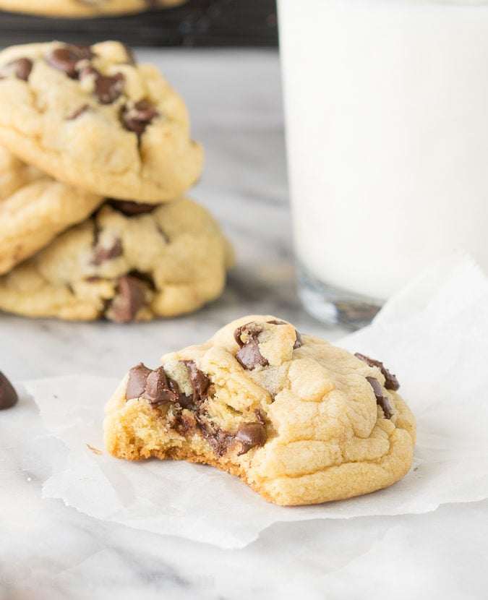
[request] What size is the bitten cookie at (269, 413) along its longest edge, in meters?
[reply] close to 0.069 meters
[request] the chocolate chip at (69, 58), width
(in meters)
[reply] roughly 0.013 meters
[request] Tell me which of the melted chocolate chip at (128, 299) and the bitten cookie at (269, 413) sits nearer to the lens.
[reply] The closer one is the bitten cookie.
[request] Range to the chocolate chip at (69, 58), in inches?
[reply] Roughly 16.1 inches from the viewpoint.
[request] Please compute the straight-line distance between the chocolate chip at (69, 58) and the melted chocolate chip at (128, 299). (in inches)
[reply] About 2.7 inches, straight-line.
